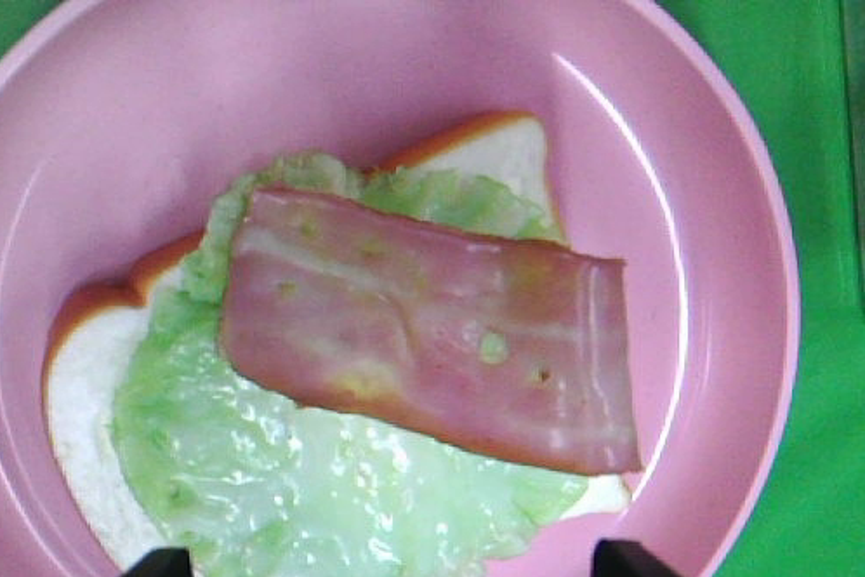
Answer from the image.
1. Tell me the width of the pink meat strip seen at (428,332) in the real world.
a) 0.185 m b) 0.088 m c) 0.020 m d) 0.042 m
d
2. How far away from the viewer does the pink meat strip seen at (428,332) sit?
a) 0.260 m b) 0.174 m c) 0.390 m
b
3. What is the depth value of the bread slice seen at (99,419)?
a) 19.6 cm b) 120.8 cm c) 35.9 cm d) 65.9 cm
a
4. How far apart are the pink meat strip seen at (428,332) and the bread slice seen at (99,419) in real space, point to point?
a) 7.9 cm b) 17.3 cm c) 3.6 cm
a
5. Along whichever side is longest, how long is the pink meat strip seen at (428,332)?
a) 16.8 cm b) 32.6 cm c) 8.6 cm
c
